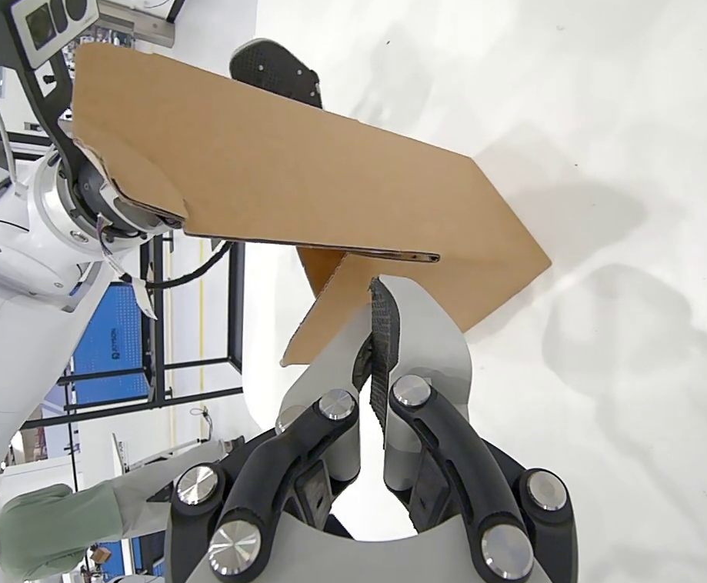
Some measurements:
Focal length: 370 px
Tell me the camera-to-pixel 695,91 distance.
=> roughly 11.7 centimeters
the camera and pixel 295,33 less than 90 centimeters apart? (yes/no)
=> yes
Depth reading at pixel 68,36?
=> roughly 19.1 centimeters
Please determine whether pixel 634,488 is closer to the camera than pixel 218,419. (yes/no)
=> yes
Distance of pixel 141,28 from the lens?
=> roughly 386.4 centimeters
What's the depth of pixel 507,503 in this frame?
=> roughly 6.0 centimeters
